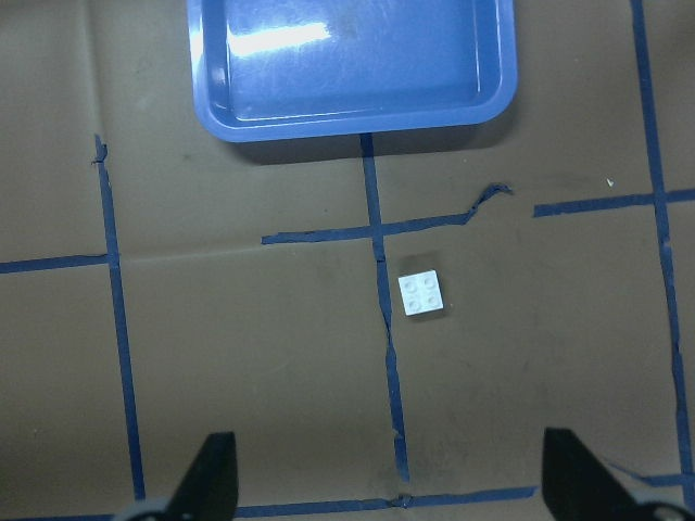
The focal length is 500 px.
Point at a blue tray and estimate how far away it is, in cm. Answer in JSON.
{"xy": [286, 67], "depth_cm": 44.2}
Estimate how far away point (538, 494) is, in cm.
42.9
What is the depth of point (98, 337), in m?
0.457
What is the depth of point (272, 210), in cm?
44.4
